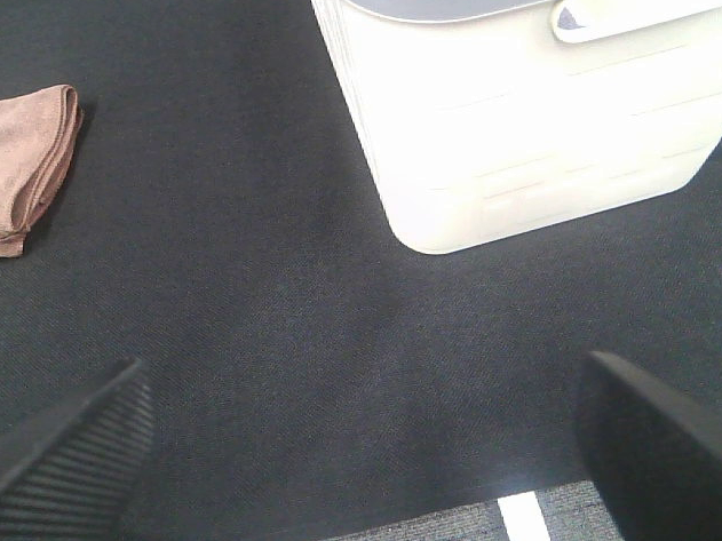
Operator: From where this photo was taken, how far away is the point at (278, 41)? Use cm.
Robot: 52.7 cm.
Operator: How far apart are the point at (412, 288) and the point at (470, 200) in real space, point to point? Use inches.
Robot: 3.1 in.
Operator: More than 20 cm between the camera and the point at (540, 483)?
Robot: Yes.
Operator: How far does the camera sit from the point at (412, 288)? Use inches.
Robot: 14.9 in.
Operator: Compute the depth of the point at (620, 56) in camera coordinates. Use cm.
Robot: 24.9 cm.
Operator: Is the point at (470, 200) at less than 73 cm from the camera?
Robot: Yes.
